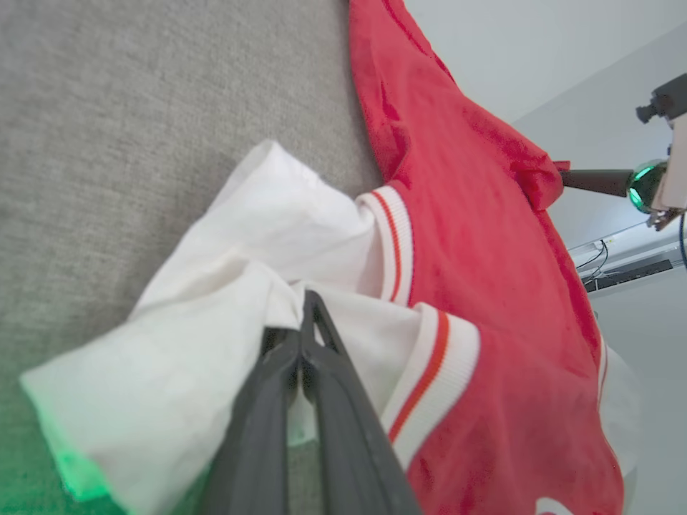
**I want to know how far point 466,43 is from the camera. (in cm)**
about 52.5 centimeters

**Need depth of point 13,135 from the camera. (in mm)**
about 62 millimeters

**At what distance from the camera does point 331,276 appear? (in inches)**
about 4.3 inches

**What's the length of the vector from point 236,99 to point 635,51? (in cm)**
about 74.4 centimeters

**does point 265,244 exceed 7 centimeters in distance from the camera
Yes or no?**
yes

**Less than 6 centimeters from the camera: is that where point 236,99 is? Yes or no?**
no

